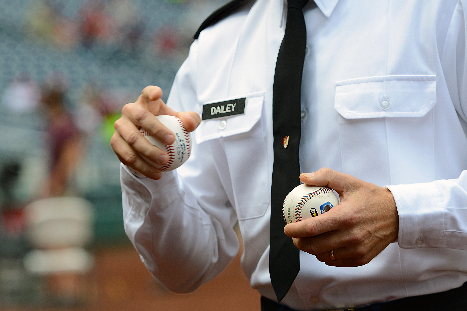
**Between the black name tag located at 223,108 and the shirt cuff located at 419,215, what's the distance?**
34.1 centimetres

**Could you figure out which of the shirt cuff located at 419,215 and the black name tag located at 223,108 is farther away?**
the black name tag

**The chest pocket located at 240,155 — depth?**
102.8 centimetres

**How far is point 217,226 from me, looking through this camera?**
110.5 centimetres

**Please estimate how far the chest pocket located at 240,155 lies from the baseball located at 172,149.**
10.8 centimetres

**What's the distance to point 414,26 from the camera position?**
93.3 centimetres

